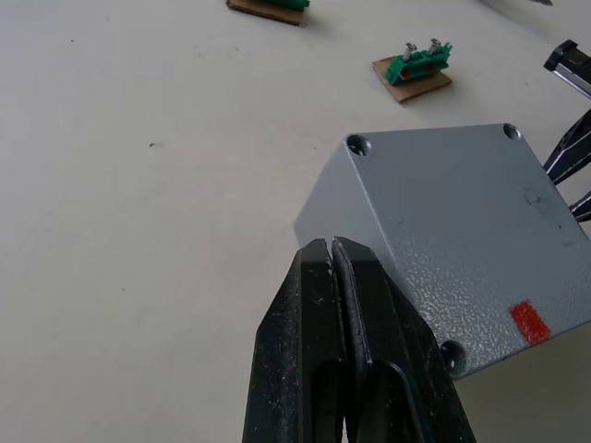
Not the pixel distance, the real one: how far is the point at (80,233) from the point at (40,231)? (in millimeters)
13mm.
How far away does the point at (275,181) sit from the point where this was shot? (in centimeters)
16.2cm.
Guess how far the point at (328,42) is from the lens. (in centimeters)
21.8cm.
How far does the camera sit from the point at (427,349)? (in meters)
0.063m.
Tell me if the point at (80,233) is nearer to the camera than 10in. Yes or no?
Yes.
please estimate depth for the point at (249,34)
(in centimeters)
20.1cm.
